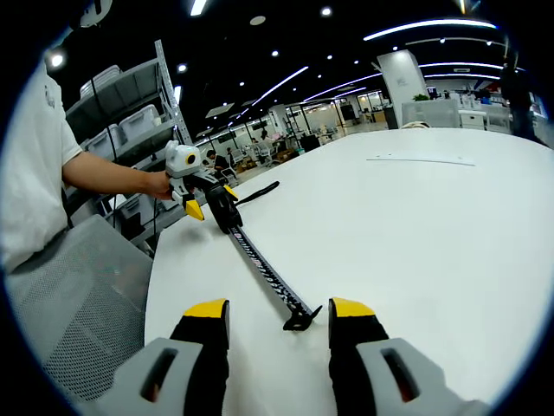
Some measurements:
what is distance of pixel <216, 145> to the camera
5304mm

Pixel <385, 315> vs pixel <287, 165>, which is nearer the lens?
pixel <385, 315>

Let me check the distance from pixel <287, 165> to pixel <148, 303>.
650mm

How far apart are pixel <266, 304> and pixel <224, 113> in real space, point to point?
6190mm

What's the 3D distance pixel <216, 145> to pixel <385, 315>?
6055mm

